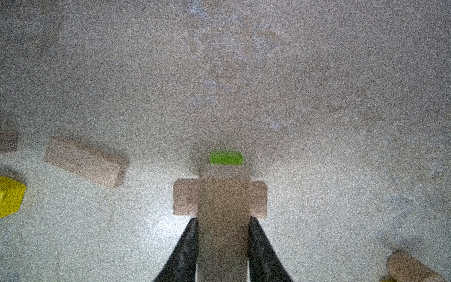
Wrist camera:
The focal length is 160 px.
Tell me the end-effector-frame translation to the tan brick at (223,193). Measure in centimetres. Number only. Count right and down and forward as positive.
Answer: (+0.1, -2.5, +0.2)
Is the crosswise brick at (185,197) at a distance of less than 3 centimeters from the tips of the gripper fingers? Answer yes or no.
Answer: no
